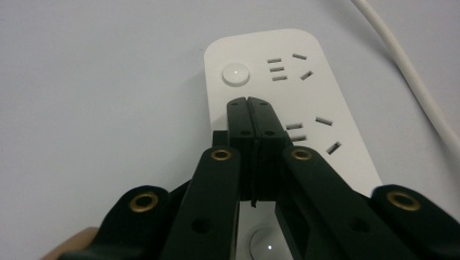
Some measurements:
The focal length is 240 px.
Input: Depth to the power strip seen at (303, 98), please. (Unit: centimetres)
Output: 12 centimetres.
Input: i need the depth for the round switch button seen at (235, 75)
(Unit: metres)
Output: 0.13 metres.
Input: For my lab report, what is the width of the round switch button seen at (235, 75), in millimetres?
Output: 15 millimetres.
